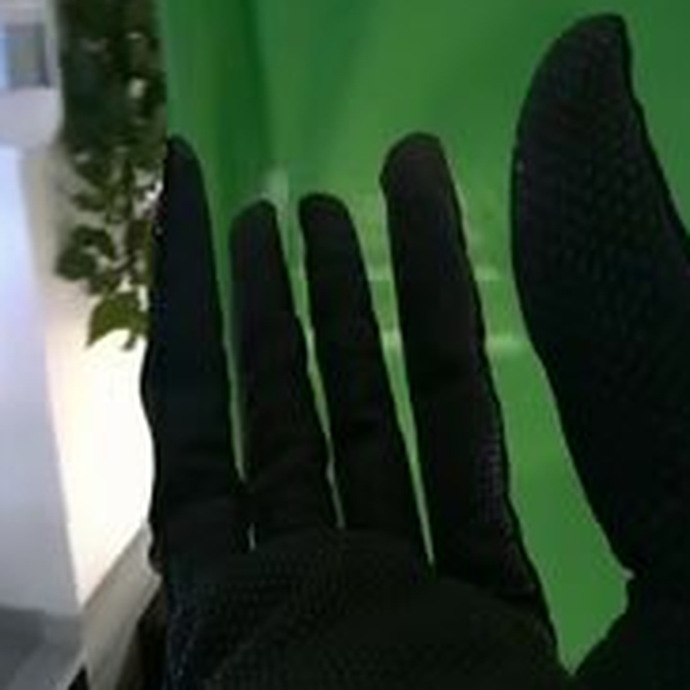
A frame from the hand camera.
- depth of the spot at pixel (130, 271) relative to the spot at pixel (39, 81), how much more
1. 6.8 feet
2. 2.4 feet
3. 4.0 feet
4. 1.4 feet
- 4
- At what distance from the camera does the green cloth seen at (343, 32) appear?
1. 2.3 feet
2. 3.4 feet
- 2
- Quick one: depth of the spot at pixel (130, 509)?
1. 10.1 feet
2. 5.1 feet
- 1
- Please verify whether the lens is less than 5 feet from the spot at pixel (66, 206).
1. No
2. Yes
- 1
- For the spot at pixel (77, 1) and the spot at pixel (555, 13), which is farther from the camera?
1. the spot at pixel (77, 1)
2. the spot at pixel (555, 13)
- 1
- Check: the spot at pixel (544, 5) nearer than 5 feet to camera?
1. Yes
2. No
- 1
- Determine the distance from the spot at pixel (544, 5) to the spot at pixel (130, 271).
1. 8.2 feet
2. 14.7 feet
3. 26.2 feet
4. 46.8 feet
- 1
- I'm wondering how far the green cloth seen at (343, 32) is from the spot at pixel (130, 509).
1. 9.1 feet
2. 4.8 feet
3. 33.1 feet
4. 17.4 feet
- 1
